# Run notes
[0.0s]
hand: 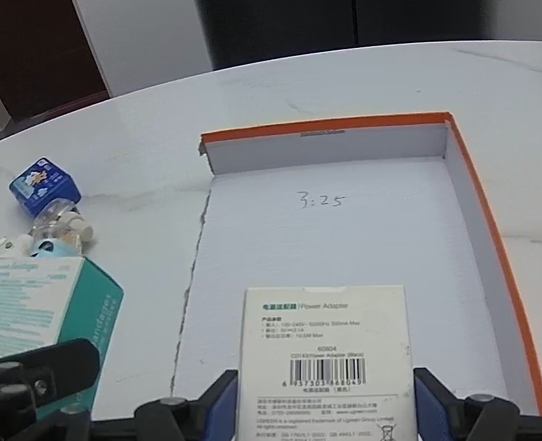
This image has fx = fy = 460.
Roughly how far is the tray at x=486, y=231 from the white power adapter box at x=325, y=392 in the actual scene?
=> 21.8 cm
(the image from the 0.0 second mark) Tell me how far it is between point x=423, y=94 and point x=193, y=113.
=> 27.4 cm
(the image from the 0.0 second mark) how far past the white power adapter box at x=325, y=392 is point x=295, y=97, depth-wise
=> 40.6 cm
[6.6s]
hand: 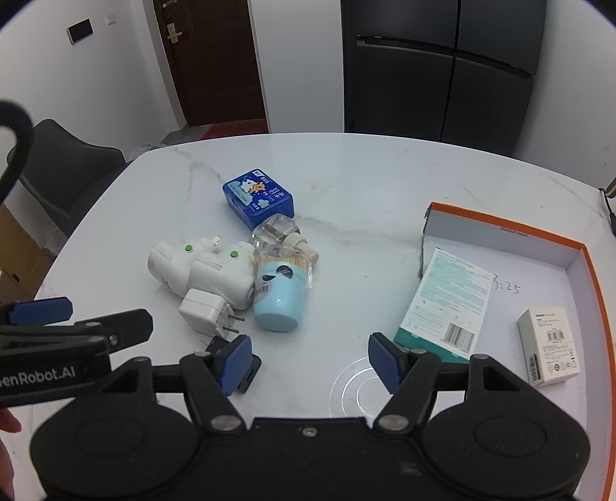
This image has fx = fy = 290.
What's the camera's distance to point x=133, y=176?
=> 46.2 cm
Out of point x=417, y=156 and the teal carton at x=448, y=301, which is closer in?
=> the teal carton at x=448, y=301
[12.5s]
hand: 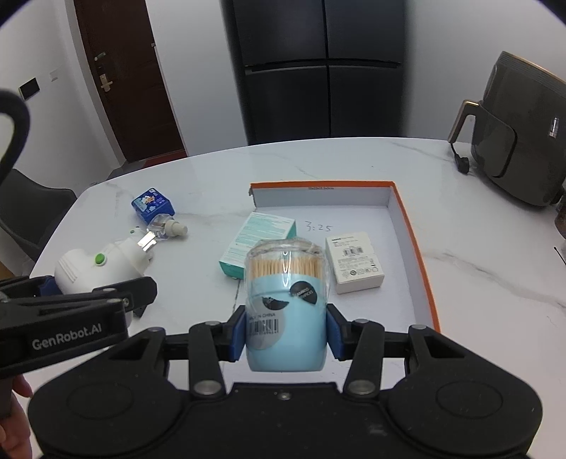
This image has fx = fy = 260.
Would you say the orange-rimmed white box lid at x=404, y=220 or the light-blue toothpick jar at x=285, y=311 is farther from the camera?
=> the orange-rimmed white box lid
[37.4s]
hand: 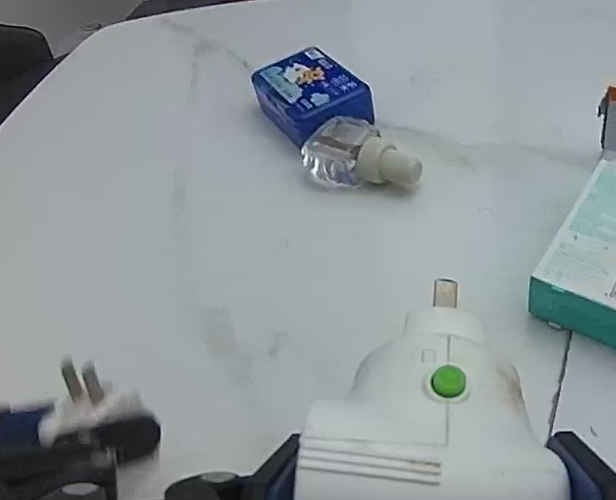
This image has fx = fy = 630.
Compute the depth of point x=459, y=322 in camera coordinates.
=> 13.6 cm
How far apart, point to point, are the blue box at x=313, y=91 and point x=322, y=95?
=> 1.0 cm
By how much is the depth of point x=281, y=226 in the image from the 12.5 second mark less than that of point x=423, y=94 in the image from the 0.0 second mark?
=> 13.6 cm
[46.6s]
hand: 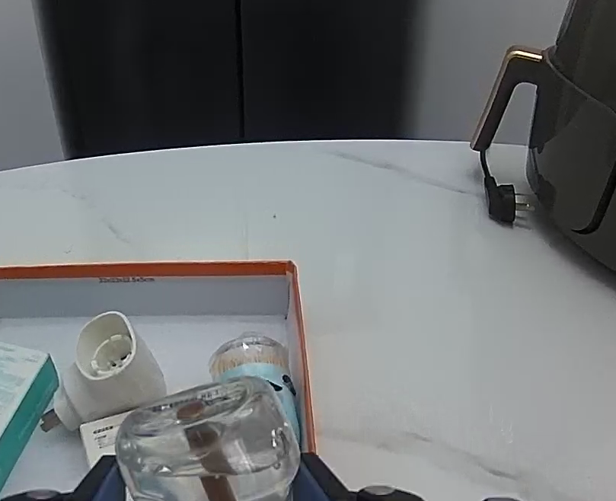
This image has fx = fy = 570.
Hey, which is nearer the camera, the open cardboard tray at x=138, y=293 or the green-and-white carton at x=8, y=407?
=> the green-and-white carton
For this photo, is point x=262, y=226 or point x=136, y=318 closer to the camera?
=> point x=136, y=318
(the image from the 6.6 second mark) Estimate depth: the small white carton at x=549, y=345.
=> 19.4 cm
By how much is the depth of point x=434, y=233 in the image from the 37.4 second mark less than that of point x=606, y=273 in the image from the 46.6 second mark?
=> 12.6 cm
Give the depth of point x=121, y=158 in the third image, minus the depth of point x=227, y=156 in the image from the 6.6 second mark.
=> 164.9 cm
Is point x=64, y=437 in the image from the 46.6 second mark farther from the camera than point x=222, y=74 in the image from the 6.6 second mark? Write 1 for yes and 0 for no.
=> 0
